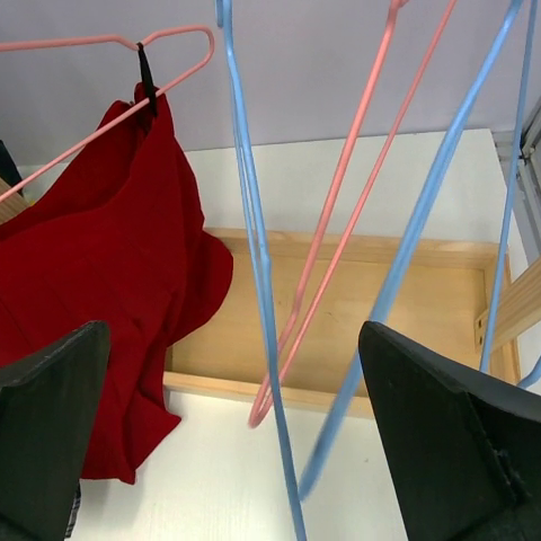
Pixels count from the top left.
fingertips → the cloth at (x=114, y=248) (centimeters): 26.7
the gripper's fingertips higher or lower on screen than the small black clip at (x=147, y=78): lower
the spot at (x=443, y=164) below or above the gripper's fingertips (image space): above
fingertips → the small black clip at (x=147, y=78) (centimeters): 28.0
